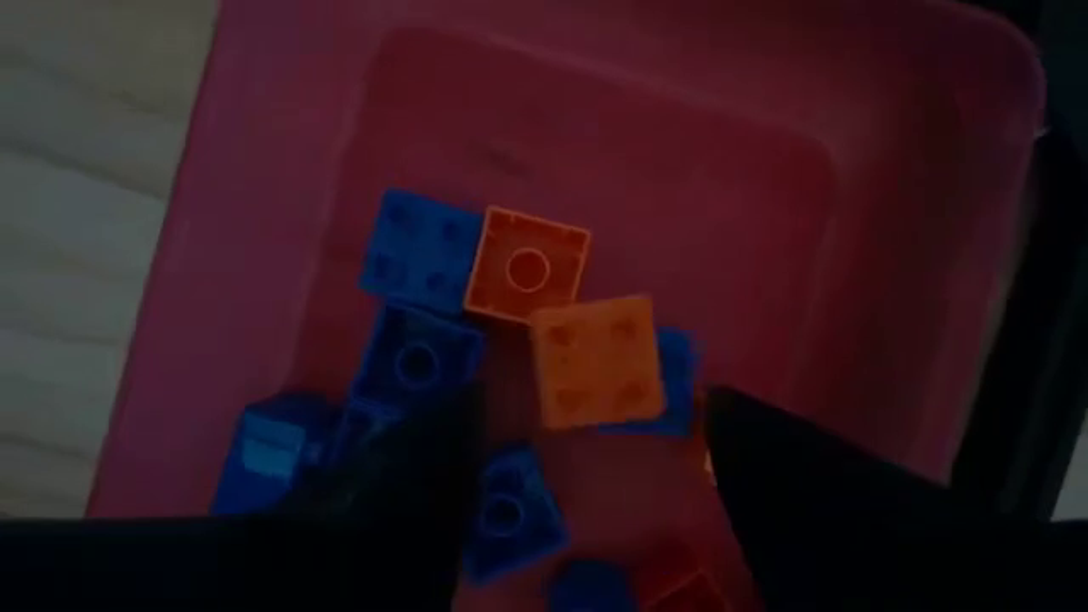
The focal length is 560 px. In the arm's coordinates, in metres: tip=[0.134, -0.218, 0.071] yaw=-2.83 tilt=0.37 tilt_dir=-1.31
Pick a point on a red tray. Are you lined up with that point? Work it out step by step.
Red tray: pixel (776, 141)
Where the gripper would land: (588, 382)
Gap right in the picture ≈ 0.068 m
Gap up in the picture ≈ 0.076 m
Picture right, in the arm's axes = (cos(yaw), sin(yaw)) = (cos(-2.83), sin(-2.83)) = (-0.952, -0.307)
Picture up, in the arm's axes = (-sin(yaw), cos(yaw)) = (0.307, -0.952)
Move = gap right * picture right + gap up * picture up = 0.068 * (-0.952, -0.307) + 0.076 * (0.307, -0.952) = (-0.041, -0.093) m
New position = tip + move = (0.134, -0.218) + (-0.041, -0.093) = (0.093, -0.311) m
Distance to move = sqrt((-0.041)^2 + (-0.093)^2) = 0.102 m
Lined up (within 0.02 m)? 0.102 >= 0.02, so no
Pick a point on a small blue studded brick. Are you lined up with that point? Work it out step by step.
Small blue studded brick: pixel (425, 238)
Where the gripper would land: (588, 382)
Gap right in the picture ≈ -0.047 m
Gap up in the picture ≈ 0.040 m
Picture right, in the arm's axes = (cos(yaw), sin(yaw)) = (cos(-2.83), sin(-2.83)) = (-0.952, -0.307)
Picture up, in the arm's axes = (-sin(yaw), cos(yaw)) = (0.307, -0.952)
Move = gap right * picture right + gap up * picture up = -0.047 * (-0.952, -0.307) + 0.040 * (0.307, -0.952) = (0.057, -0.024) m
New position = tip + move = (0.134, -0.218) + (0.057, -0.024) = (0.191, -0.242) m
Distance to move = sqrt(0.057^2 + (-0.024)^2) = 0.062 m
Lined up (within 0.02 m)? 0.062 >= 0.02, so no
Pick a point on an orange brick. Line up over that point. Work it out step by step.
Orange brick: pixel (534, 249)
Where the gripper would land: (588, 382)
Gap right in the picture ≈ -0.014 m
Gap up in the picture ≈ 0.037 m
Picture right, in the arm's axes = (cos(yaw), sin(yaw)) = (cos(-2.83), sin(-2.83)) = (-0.952, -0.307)
Picture up, in the arm's axes = (-sin(yaw), cos(yaw)) = (0.307, -0.952)
Move = gap right * picture right + gap up * picture up = -0.014 * (-0.952, -0.307) + 0.037 * (0.307, -0.952) = (0.025, -0.031) m
New position = tip + move = (0.134, -0.218) + (0.025, -0.031) = (0.159, -0.249) m
Distance to move = sqrt(0.025^2 + (-0.031)^2) = 0.040 m
Already lined up (within 0.02 m)? 0.040 >= 0.02, so no
